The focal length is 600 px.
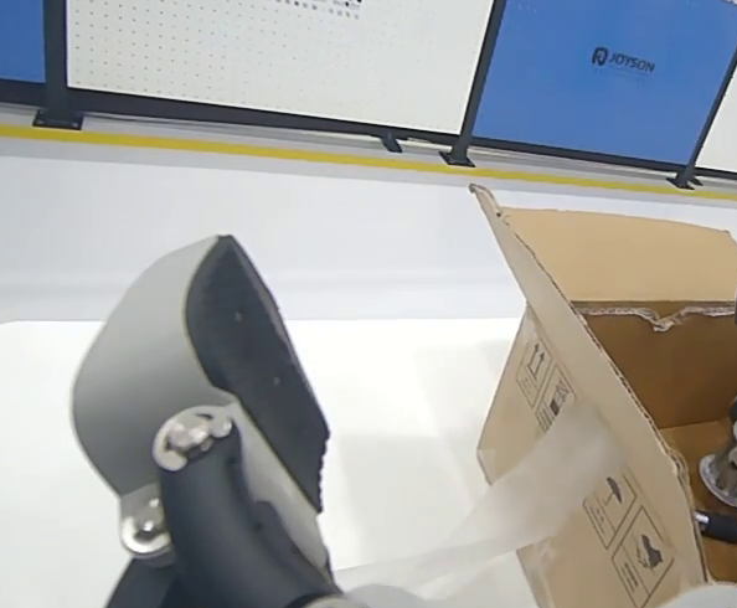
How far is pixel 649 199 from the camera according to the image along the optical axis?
9.689 feet

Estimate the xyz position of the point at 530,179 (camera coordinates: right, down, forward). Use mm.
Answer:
(773, -610, 2817)

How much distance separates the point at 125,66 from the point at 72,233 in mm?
804

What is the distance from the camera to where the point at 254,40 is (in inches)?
91.23

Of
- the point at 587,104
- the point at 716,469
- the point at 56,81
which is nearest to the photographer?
the point at 716,469

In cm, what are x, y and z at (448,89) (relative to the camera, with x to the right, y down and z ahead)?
(33.3, -94.9, 258.8)

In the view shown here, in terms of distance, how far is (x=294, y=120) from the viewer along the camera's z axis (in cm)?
256.1

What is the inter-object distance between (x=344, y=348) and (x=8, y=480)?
0.862ft

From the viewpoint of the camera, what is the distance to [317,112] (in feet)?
8.35

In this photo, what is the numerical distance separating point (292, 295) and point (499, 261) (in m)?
0.75

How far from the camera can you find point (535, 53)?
8.358 ft

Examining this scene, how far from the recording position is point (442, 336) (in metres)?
0.65

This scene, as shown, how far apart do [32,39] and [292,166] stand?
0.89m

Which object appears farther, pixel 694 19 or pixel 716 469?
pixel 694 19

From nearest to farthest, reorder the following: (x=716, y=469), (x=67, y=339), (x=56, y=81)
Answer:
(x=716, y=469) → (x=67, y=339) → (x=56, y=81)

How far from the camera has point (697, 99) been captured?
289.2 centimetres

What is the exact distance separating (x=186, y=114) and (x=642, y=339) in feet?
7.58

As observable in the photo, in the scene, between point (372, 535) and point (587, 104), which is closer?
point (372, 535)

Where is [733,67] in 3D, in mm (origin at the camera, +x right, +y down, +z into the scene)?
(1972, -1314, 2808)

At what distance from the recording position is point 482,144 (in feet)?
9.23

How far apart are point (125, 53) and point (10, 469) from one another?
7.007ft

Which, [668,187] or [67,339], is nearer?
[67,339]

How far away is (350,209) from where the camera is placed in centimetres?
222.5
